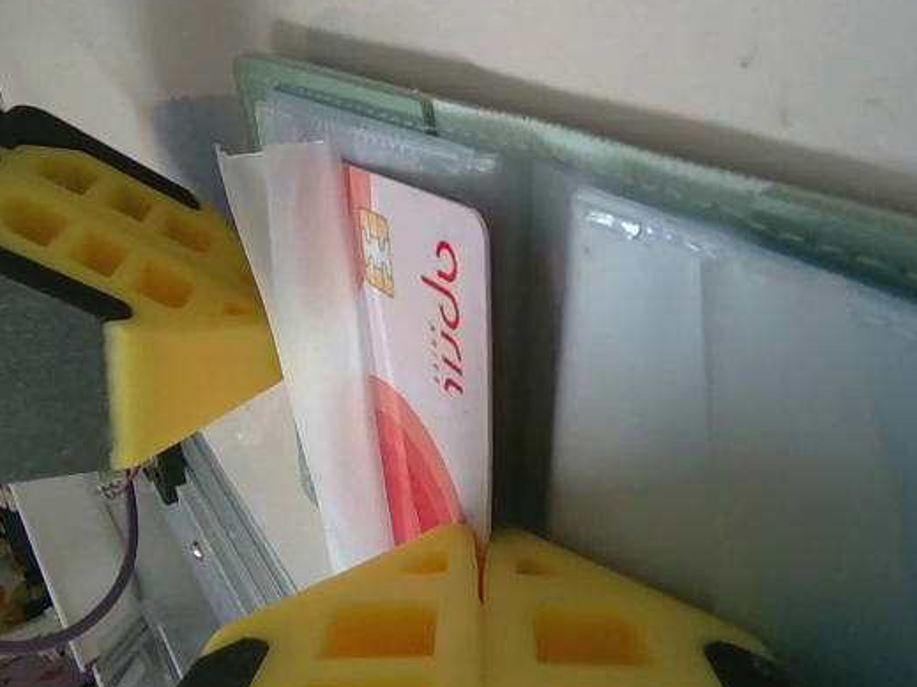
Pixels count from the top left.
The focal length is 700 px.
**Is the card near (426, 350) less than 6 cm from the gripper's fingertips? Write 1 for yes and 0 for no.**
1

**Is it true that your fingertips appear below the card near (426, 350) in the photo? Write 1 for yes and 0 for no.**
1

